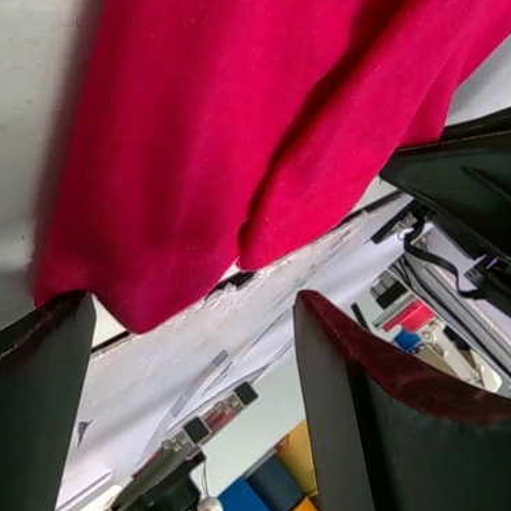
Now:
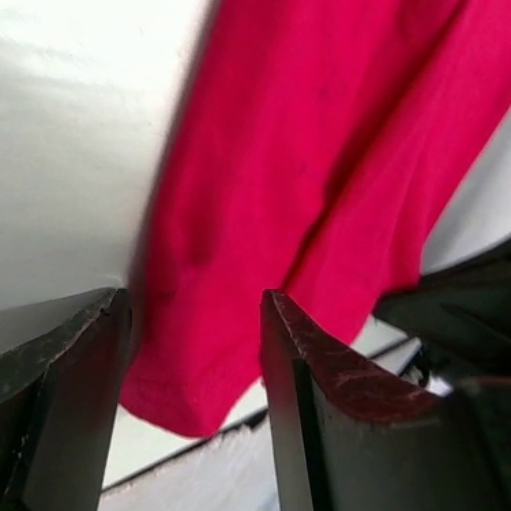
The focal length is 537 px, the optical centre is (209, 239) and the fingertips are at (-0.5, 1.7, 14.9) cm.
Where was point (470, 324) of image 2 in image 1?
[489, 192]
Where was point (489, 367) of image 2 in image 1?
[499, 238]
